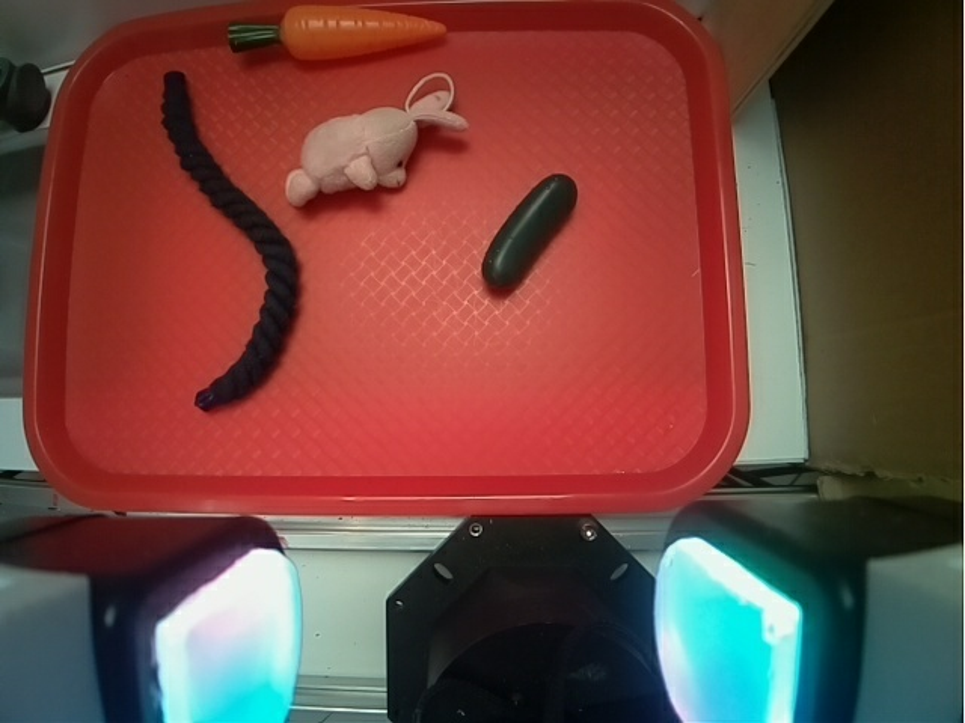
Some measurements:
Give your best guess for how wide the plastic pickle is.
about 2.8 cm
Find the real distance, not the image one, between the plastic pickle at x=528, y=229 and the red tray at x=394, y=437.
about 13.9 cm
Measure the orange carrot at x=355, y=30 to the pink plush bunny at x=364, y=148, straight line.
about 9.1 cm
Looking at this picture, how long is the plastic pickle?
about 7.6 cm
